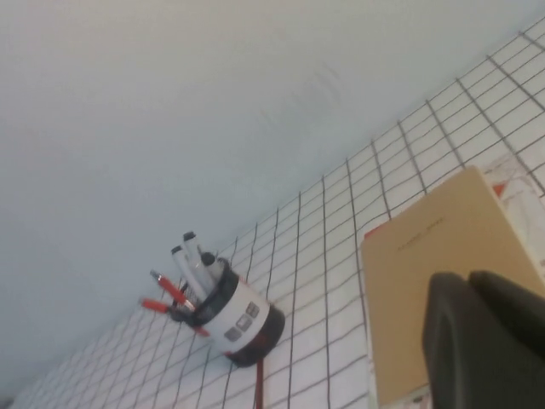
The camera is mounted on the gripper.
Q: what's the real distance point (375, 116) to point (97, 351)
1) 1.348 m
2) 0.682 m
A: 2
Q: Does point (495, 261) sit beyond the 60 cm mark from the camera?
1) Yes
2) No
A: 2
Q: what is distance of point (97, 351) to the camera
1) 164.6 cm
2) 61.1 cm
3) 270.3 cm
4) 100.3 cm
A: 4
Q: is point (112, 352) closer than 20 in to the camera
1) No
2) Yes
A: 1
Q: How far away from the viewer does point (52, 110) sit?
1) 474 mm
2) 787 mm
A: 2
